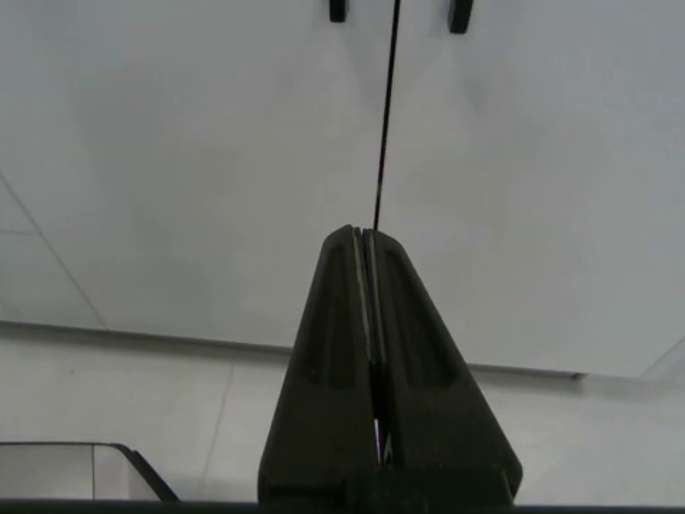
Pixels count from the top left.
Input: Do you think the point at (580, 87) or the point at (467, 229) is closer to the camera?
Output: point at (580, 87)
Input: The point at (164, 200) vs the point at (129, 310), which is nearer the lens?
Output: point at (164, 200)
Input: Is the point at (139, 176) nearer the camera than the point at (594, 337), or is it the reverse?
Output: point at (139, 176)
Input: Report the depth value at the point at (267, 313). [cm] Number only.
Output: 64.8
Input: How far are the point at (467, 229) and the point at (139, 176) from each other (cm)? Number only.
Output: 34.0
